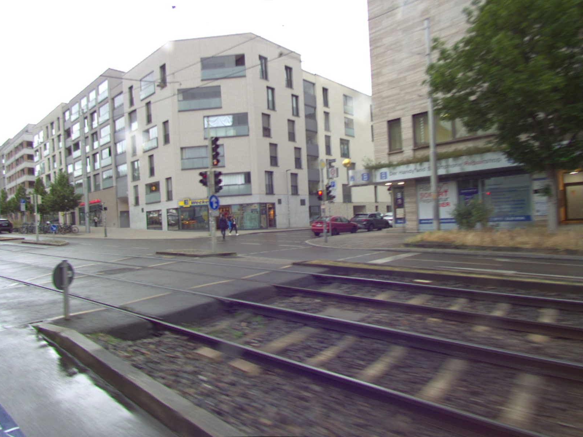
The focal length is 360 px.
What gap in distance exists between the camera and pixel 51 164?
63.3 m

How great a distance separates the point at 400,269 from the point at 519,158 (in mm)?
12147

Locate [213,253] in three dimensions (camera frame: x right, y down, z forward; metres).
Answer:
(-2.63, 1.13, 12.06)

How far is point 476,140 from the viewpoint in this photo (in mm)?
18353

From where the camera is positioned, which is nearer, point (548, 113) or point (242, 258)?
point (242, 258)

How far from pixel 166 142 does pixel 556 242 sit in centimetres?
3362

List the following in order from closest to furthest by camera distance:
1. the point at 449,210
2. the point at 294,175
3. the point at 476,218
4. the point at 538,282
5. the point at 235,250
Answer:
1. the point at 538,282
2. the point at 235,250
3. the point at 476,218
4. the point at 449,210
5. the point at 294,175

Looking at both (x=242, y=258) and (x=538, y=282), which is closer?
(x=538, y=282)

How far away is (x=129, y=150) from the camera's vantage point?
42.5m

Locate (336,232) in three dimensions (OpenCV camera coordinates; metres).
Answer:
(2.64, 0.85, 22.04)

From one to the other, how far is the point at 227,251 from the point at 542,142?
36.8 feet

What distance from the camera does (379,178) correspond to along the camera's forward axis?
74.5ft

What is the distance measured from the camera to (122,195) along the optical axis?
152ft

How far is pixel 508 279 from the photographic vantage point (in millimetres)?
7204

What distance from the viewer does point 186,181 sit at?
118ft

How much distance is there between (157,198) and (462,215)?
31.3m

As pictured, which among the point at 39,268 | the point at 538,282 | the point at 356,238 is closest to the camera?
the point at 538,282

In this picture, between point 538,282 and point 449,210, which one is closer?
point 538,282

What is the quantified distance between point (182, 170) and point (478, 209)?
28090 mm

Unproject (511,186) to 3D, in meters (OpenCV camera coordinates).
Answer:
(10.52, -1.49, 18.12)

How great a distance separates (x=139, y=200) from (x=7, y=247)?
24504 millimetres

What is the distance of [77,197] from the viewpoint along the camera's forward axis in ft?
125

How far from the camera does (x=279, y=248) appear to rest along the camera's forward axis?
1430 cm
